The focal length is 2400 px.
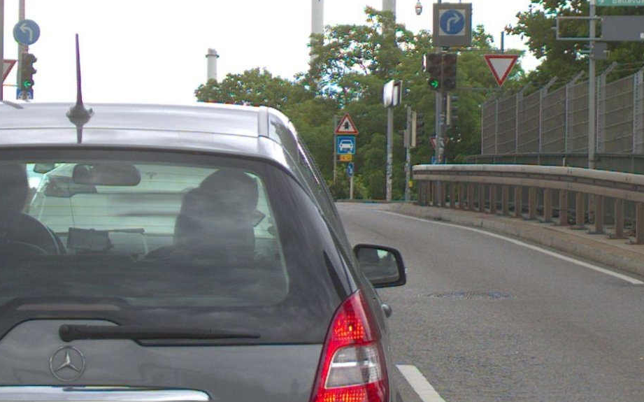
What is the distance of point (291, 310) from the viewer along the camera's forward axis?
578cm

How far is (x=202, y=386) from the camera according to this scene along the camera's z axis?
18.7 feet

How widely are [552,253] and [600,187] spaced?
2.67 metres

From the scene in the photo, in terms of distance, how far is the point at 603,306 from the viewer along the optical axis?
20106 millimetres

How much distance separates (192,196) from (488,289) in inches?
634

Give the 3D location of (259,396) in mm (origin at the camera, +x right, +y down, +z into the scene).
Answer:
(-152, 468, 5781)

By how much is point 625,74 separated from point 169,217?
34.3 metres

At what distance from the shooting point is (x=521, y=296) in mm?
20994

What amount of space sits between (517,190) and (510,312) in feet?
79.4

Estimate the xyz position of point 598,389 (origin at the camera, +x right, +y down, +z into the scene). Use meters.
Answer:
(1.59, 1.08, 13.86)

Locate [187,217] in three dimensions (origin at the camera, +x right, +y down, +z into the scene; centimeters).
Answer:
(-33, 4, 587)

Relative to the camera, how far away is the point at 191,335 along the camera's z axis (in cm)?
581

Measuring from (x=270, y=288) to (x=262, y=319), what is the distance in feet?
0.63

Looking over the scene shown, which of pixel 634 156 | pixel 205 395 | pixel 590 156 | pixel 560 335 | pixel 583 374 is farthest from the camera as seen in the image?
pixel 590 156

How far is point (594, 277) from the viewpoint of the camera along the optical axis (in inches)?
953

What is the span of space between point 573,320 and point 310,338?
515 inches

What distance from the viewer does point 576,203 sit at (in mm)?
37079

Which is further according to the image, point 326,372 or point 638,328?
point 638,328

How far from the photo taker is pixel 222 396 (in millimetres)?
5754

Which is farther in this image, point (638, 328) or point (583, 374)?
point (638, 328)

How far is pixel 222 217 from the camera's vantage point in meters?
5.86

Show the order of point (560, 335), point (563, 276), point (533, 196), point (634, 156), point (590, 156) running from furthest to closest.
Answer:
point (533, 196), point (590, 156), point (634, 156), point (563, 276), point (560, 335)
